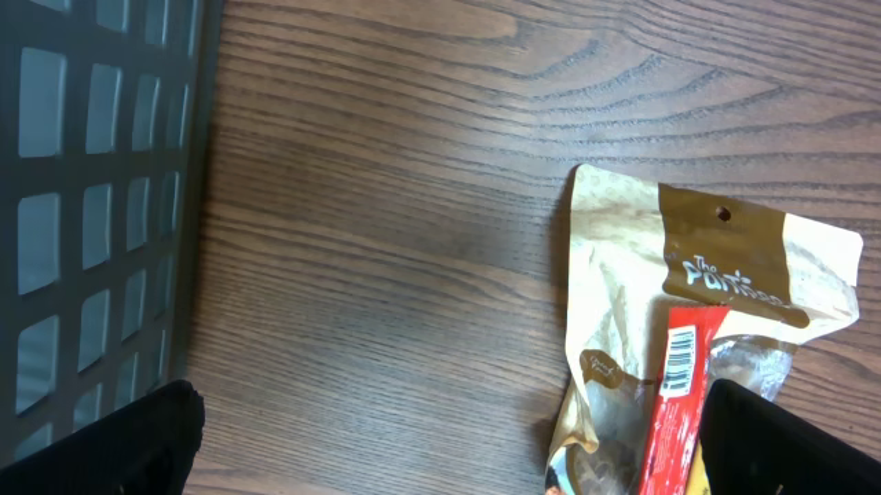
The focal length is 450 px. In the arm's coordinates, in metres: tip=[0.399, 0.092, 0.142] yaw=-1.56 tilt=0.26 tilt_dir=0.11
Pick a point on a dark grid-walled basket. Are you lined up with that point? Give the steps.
Dark grid-walled basket: pixel (108, 59)
Where the gripper would land: (447, 256)
Error right in the image ~ -0.101 m
Error up in the image ~ 0.081 m
Image right, in the arm's axes = (cos(yaw), sin(yaw)) = (cos(-1.56), sin(-1.56)) = (0.011, -1.000)
Image up, in the arm's axes = (-sin(yaw), cos(yaw)) = (1.000, 0.011)
Move = error right * image right + error up * image up = -0.101 * (0.011, -1.000) + 0.081 * (1.000, 0.011) = (0.080, 0.102) m
Goal = tip + move = (0.399, 0.092) + (0.080, 0.102) = (0.479, 0.194) m
Distance to move = sqrt(0.080**2 + 0.102**2) = 0.130 m
Lined up (within 0.02 m)? 0.130 >= 0.02, so no
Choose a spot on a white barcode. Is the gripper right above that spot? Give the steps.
White barcode: pixel (680, 341)
Where the gripper would land: (447, 256)
Error right in the image ~ 0.104 m
Error up in the image ~ -0.026 m
Image right, in the arm's axes = (cos(yaw), sin(yaw)) = (cos(-1.56), sin(-1.56)) = (0.011, -1.000)
Image up, in the arm's axes = (-sin(yaw), cos(yaw)) = (1.000, 0.011)
Move = error right * image right + error up * image up = 0.104 * (0.011, -1.000) + (-0.026) * (1.000, 0.011) = (-0.025, -0.104) m
Goal = tip + move = (0.399, 0.092) + (-0.025, -0.104) = (0.374, -0.012) m
Distance to move = sqrt((-0.025)**2 + (-0.104)**2) = 0.107 m
Lined up (within 0.02 m)? 0.107 >= 0.02, so no
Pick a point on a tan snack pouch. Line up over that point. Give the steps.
Tan snack pouch: pixel (675, 246)
Where the gripper would land: (447, 256)
Error right in the image ~ 0.109 m
Error up in the image ~ 0.012 m
Image right, in the arm's axes = (cos(yaw), sin(yaw)) = (cos(-1.56), sin(-1.56)) = (0.011, -1.000)
Image up, in the arm's axes = (-sin(yaw), cos(yaw)) = (1.000, 0.011)
Move = error right * image right + error up * image up = 0.109 * (0.011, -1.000) + 0.012 * (1.000, 0.011) = (0.013, -0.109) m
Goal = tip + move = (0.399, 0.092) + (0.013, -0.109) = (0.412, -0.017) m
Distance to move = sqrt(0.013**2 + (-0.109)**2) = 0.110 m
Lined up already (within 0.02 m)? 0.110 >= 0.02, so no
